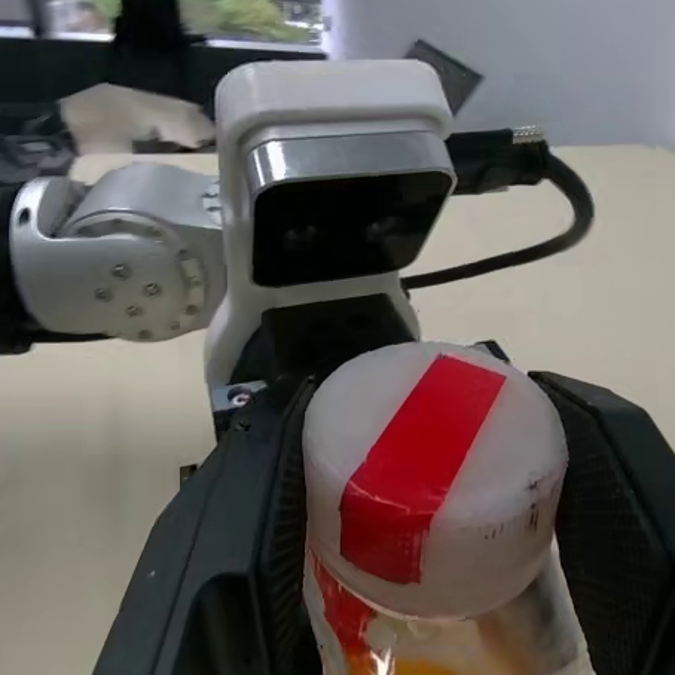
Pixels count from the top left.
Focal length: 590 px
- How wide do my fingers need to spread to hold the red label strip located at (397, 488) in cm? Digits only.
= 1.2
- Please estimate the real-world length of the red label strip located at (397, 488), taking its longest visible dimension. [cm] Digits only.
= 3.5
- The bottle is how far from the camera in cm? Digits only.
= 7.9
